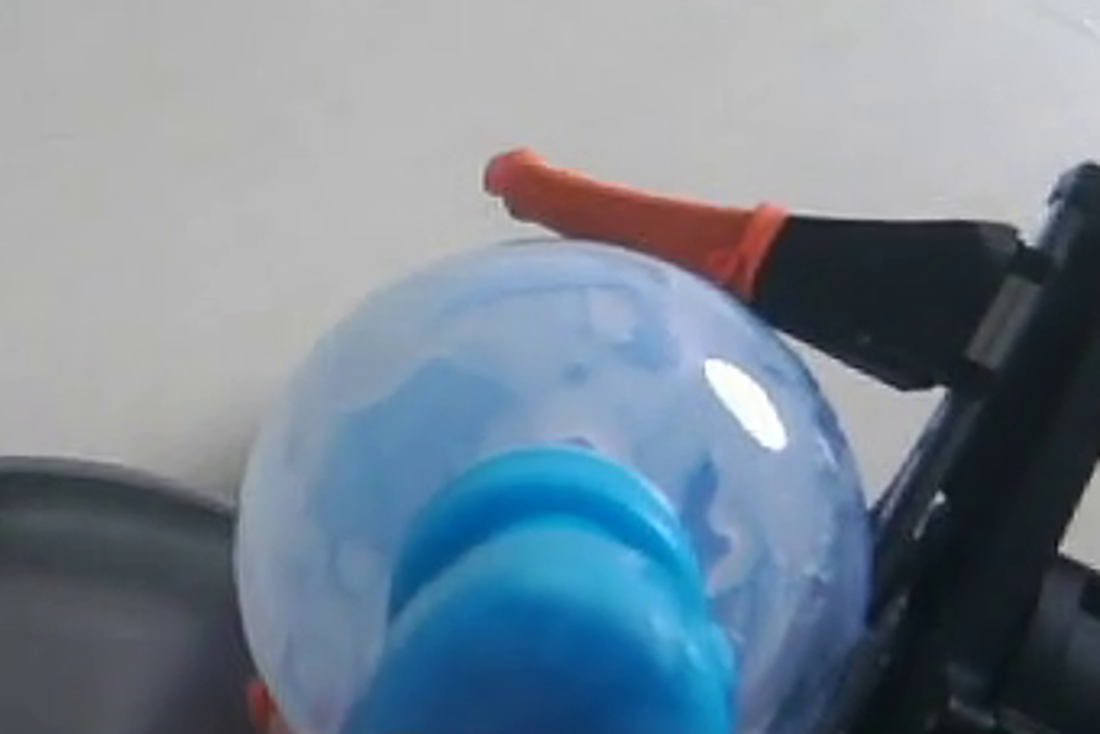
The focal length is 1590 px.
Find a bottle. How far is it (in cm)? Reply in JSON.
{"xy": [593, 619], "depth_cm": 14.1}
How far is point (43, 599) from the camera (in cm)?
36.4
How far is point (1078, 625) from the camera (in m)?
0.211
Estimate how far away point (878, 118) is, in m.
0.422
